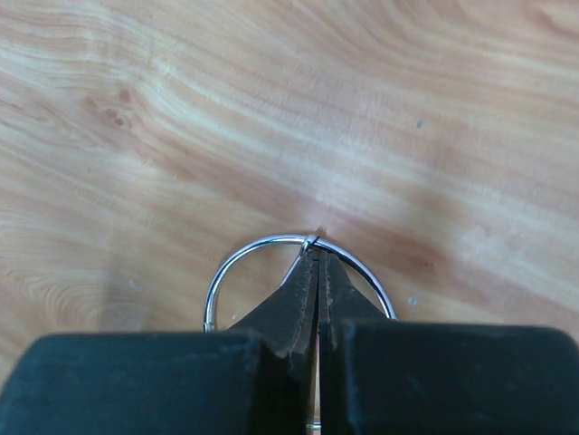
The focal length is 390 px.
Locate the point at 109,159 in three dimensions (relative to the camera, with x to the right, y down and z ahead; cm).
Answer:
(-8.0, -2.6, 17.9)

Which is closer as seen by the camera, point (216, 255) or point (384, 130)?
point (384, 130)

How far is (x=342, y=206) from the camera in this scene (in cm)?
14.6

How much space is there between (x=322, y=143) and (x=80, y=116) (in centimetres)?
11.3

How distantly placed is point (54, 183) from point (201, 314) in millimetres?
95

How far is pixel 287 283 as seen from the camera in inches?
4.40

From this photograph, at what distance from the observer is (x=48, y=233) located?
7.87 inches

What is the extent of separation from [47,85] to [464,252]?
0.635ft

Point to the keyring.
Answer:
(238, 260)

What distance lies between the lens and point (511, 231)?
0.127 metres

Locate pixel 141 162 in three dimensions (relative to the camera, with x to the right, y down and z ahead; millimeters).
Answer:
(-64, -24, 174)

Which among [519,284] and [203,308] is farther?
[203,308]

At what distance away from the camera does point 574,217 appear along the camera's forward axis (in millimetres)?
120

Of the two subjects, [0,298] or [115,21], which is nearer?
[115,21]

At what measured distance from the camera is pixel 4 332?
0.736 feet

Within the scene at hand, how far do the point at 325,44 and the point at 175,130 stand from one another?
7.1cm

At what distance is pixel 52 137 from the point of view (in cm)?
18.8

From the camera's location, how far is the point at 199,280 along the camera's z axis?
0.174 meters
